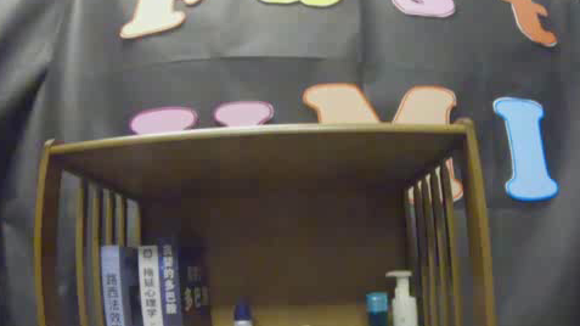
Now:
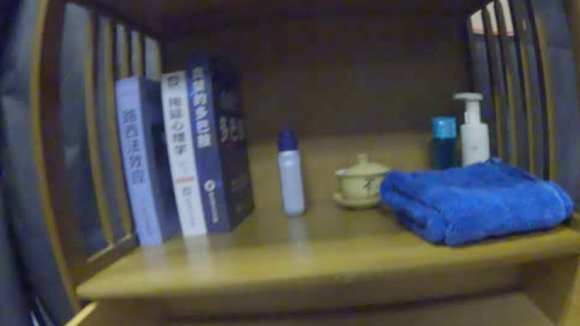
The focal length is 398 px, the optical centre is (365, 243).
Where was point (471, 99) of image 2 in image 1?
[401, 276]
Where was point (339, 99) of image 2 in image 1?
[290, 269]
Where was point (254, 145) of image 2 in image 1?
[217, 308]
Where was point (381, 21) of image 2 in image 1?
[329, 197]
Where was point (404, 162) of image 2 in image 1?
out of view
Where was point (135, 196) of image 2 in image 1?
out of view
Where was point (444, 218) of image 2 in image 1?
out of view
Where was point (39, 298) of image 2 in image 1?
out of view
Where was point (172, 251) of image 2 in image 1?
out of view
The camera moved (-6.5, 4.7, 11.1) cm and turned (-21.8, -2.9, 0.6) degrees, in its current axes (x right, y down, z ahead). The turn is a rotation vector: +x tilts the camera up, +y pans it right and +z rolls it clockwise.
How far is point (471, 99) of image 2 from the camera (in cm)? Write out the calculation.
In image 1: (401, 276)
Lens distortion: too large to triangulate
Estimated depth ≈ 55.5 cm
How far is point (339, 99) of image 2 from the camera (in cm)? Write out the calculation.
In image 1: (290, 269)
Lens distortion: too large to triangulate
Estimated depth ≈ 62.1 cm
